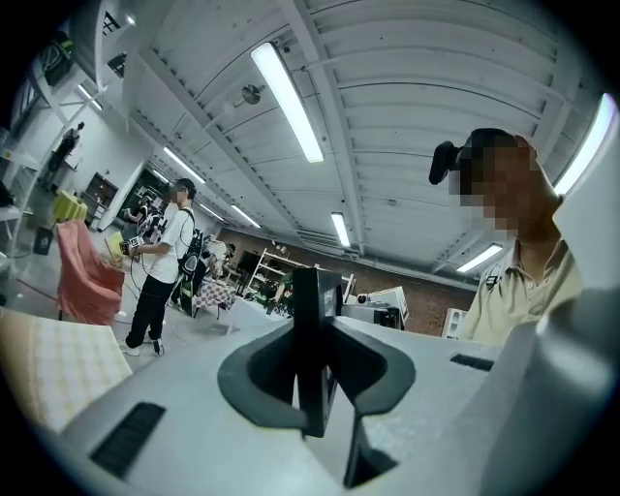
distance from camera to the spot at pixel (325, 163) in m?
1.98m
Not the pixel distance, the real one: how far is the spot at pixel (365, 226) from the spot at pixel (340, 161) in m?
1.82m
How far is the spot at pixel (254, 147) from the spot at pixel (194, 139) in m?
1.62m
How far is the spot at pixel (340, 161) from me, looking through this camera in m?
1.60m
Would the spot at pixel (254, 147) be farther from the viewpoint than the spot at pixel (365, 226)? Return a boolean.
False
